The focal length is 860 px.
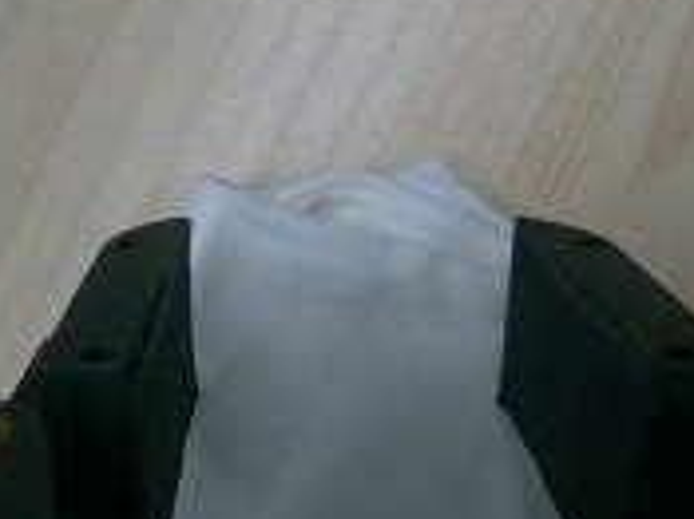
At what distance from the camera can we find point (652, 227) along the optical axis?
130 millimetres

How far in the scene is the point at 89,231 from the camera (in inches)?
5.36

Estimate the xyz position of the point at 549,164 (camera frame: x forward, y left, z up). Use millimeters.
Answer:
(132, -30, 14)

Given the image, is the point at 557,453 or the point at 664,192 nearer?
the point at 557,453

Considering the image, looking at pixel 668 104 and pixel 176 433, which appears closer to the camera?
pixel 176 433

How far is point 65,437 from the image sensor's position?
0.07 m

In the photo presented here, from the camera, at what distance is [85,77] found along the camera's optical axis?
0.452ft

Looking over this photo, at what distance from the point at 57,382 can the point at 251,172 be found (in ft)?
0.23

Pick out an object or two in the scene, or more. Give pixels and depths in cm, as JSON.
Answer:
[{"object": "cloth", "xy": [339, 505], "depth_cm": 10.3}]

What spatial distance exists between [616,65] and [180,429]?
85 mm

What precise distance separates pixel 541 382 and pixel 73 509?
4.7cm

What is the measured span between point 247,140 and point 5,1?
49 mm

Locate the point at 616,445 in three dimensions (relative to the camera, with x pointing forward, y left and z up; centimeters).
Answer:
(7.5, -2.3, -1.6)

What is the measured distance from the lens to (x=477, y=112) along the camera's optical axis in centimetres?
13.3

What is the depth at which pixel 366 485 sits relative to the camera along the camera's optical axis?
104 millimetres

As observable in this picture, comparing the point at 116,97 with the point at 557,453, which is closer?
the point at 557,453

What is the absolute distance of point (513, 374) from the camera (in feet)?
0.32

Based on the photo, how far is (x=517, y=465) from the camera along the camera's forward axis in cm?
10.2
